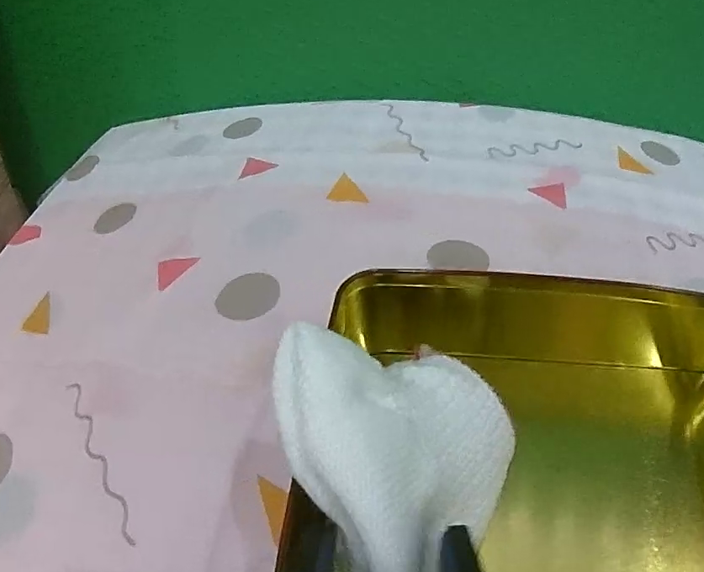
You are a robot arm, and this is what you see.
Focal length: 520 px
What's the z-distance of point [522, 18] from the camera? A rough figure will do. ~34 cm
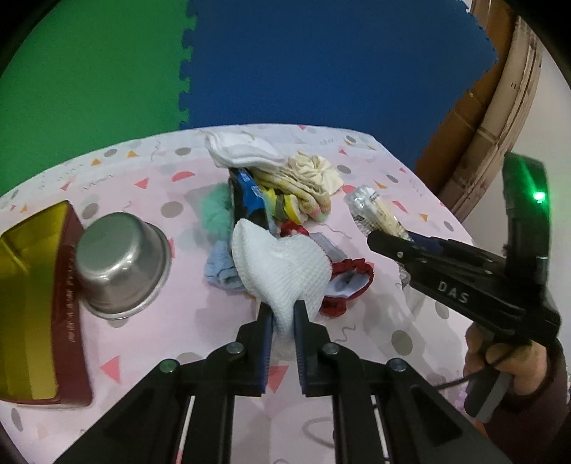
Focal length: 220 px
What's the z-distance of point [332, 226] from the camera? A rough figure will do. ~30 cm
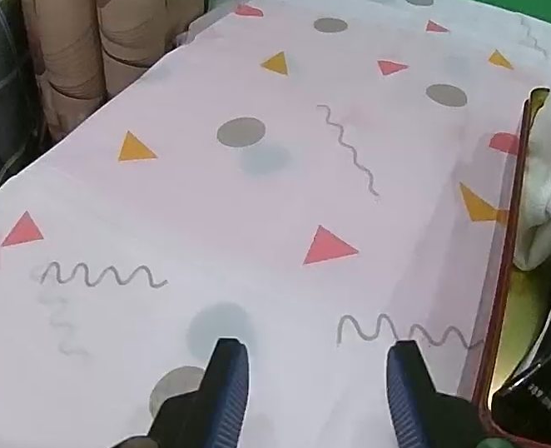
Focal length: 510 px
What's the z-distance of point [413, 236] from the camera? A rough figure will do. ~27 cm
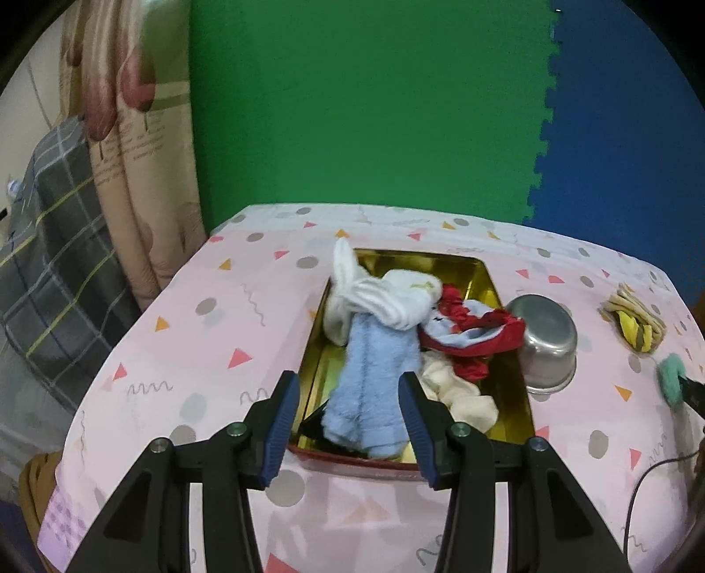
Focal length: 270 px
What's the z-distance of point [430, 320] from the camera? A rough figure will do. ~23 cm
